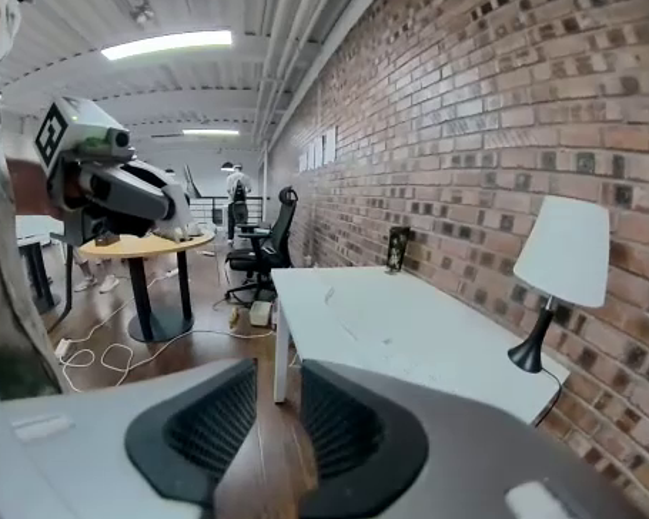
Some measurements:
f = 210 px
Work out which of pixel x=354, y=111 and pixel x=290, y=120 is closer to the camera. Reply in plain English.
Answer: Of pixel x=354, y=111 and pixel x=290, y=120, the lower depth value goes to pixel x=354, y=111.
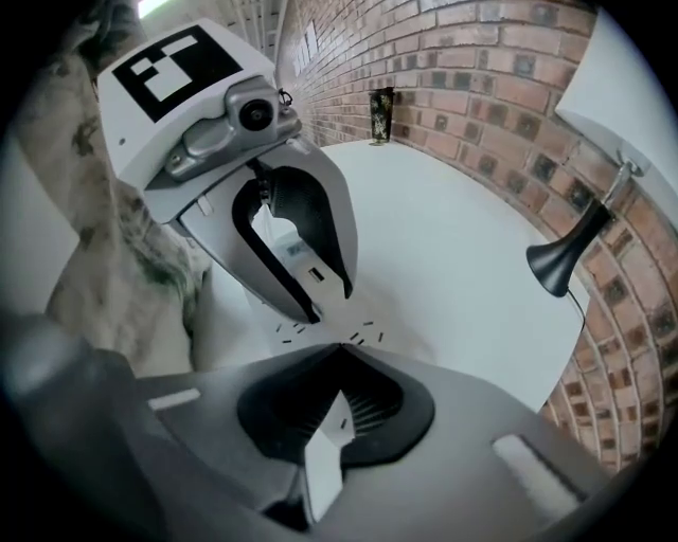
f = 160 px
Work out which of pixel x=263, y=292 and pixel x=470, y=209 is closer to the camera. Reply in plain English.
Answer: Of pixel x=263, y=292 and pixel x=470, y=209, the lower depth value goes to pixel x=263, y=292.
